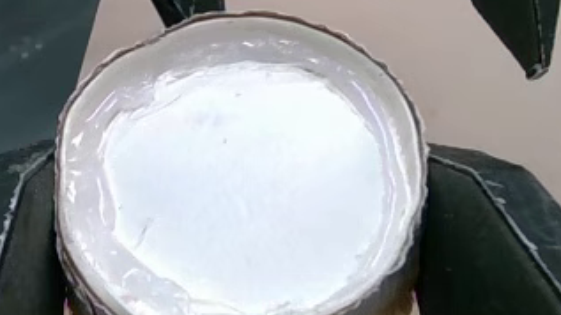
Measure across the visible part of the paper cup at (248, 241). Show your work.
Actual size ~ 4.4 cm
Edges: (59, 241), (413, 241)
Size in pixels = 413 - 59 = 354 px
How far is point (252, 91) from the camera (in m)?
0.105
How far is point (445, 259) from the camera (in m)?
0.088
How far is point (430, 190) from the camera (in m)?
0.093
